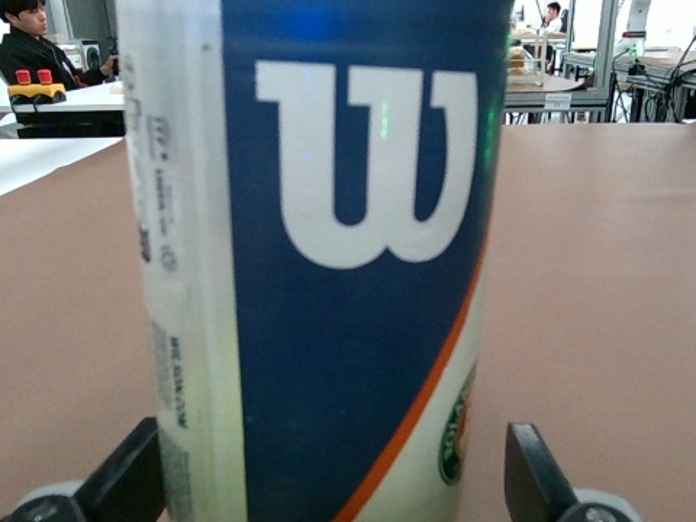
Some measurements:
**Question:** Between pixel (177, 129) and pixel (206, 248), what's the distance? Measure in cm.
**Answer:** 2.0

**Question:** In this picture, how far from the camera is pixel (302, 134)? Measure in cm.
**Answer:** 8.5

**Question:** Does the camera see pixel (73, 257) from a shorter distance than the can located at (328, 250)?
**Answer:** No.

